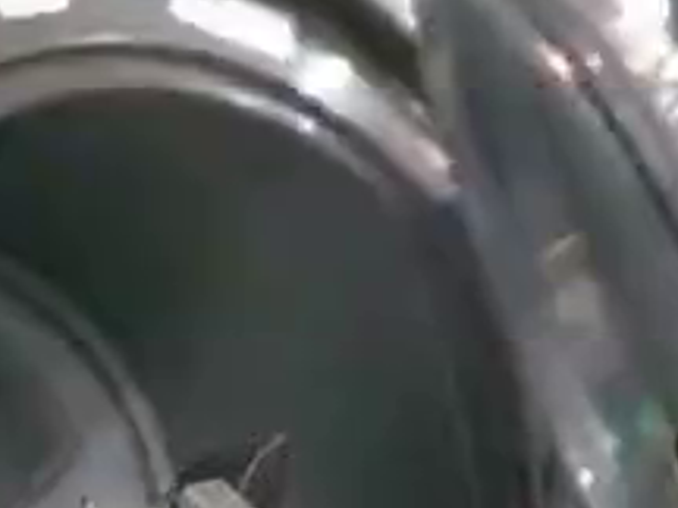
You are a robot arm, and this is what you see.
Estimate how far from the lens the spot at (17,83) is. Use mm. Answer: I'd estimate 466 mm.
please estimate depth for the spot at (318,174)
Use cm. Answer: Close to 56.4 cm.
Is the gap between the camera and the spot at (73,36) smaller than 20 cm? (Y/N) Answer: N
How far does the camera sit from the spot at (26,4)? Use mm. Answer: Roughly 472 mm.
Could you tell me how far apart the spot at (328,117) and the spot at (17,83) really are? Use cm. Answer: About 16.4 cm apart.
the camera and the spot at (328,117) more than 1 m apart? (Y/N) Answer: N
